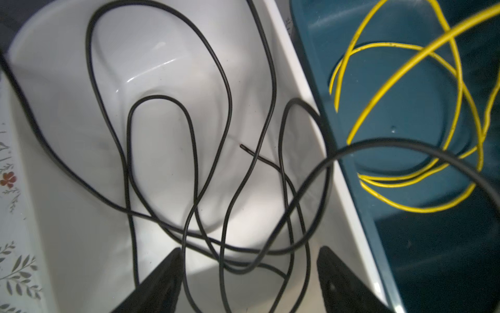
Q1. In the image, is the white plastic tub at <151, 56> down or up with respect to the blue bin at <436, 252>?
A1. up

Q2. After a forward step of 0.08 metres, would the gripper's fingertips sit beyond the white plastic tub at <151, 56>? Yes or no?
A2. no

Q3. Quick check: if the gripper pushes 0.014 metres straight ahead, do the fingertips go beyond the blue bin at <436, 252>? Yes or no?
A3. no

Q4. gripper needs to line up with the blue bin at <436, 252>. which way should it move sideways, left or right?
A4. right

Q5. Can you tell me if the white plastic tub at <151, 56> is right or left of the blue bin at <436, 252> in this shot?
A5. left

